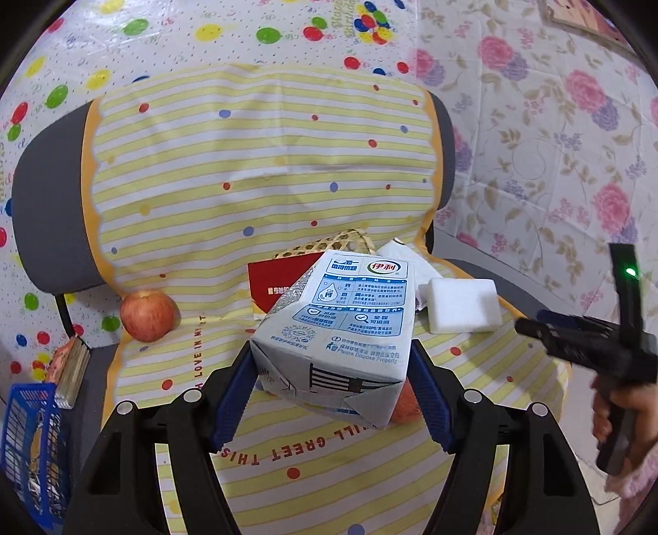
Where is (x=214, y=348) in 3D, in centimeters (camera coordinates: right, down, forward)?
(-13.6, 7.9, 26.8)

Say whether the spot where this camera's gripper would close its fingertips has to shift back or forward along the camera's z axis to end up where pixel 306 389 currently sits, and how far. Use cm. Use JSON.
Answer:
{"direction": "back", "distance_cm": 2.9}

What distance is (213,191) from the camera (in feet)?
0.877

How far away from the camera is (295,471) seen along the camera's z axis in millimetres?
153

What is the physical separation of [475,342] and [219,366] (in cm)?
30.9

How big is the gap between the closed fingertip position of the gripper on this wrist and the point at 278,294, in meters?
0.189

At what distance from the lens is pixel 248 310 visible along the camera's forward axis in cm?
35.3

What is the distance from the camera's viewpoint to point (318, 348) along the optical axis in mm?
99

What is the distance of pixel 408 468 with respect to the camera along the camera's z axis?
0.158 meters

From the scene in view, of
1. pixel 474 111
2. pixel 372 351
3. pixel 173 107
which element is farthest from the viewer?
pixel 474 111

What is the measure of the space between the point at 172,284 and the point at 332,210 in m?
0.255

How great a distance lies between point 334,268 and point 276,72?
0.311 meters

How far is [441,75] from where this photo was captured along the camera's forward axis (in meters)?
0.492

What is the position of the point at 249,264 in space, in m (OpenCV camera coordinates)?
(-0.110, -0.022, 0.327)

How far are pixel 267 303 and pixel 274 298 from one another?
0.014 meters

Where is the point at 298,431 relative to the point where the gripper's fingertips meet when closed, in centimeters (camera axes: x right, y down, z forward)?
(-2.7, 9.1, 5.3)

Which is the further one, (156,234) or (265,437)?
(156,234)

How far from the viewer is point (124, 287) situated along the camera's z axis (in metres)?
0.273

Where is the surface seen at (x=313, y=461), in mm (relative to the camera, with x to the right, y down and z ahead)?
(-13, 141, 162)

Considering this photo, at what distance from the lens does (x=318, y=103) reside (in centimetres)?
29.7

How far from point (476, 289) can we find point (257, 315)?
0.971 ft

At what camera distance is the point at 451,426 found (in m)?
0.061

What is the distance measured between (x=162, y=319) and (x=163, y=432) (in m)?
0.277

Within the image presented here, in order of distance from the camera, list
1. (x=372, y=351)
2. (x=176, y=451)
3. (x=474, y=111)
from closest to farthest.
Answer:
(x=176, y=451), (x=372, y=351), (x=474, y=111)

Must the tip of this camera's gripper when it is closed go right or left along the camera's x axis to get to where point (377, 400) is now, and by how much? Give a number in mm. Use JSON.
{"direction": "right", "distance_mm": 19}

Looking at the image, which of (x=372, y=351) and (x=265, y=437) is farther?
(x=265, y=437)
